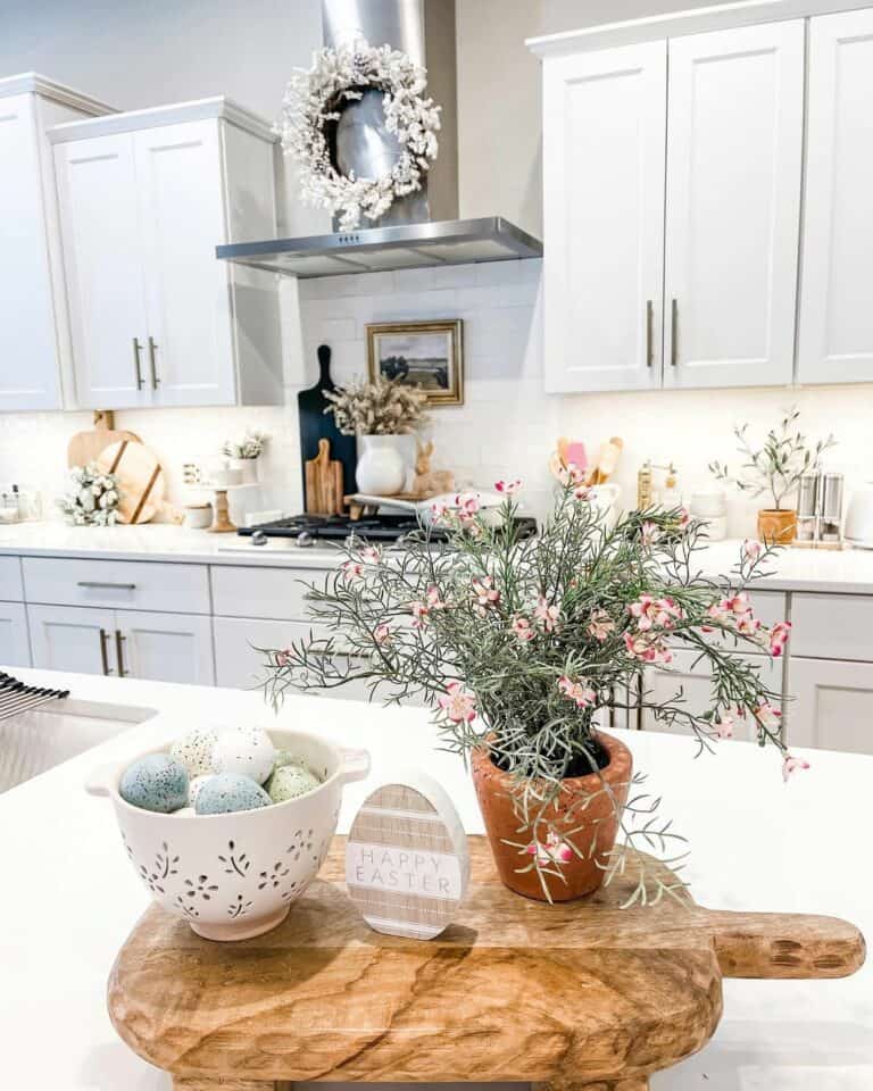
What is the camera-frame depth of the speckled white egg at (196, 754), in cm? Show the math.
Opposite edges: (193, 730), (193, 779)
Actual span across the line of sight ≈ 4.3 cm
Span in the image = 779 - 730 = 49 px
Focal length ≈ 900 px
Distance = focal length × actual span / span in the image = 900 × 4.3 / 49 = 79.0 cm
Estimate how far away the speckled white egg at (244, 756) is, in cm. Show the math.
Opposite edges: (211, 756), (278, 756)
Actual span across the line of sight ≈ 5.6 cm
Span in the image = 278 - 211 = 67 px
Distance = focal length × actual span / span in the image = 900 × 5.6 / 67 = 75.2 cm
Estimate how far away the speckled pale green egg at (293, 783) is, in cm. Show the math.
Opposite edges: (266, 784), (319, 783)
Actual span across the line of sight ≈ 4.4 cm
Span in the image = √((319 - 266)² + (784 - 783)²) = 53 px
Distance = focal length × actual span / span in the image = 900 × 4.4 / 53 = 74.7 cm
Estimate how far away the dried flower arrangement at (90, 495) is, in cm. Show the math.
Opposite edges: (92, 464), (92, 526)
Actual span across the line of sight ≈ 25.1 cm
Span in the image = 526 - 464 = 62 px
Distance = focal length × actual span / span in the image = 900 × 25.1 / 62 = 364.4 cm
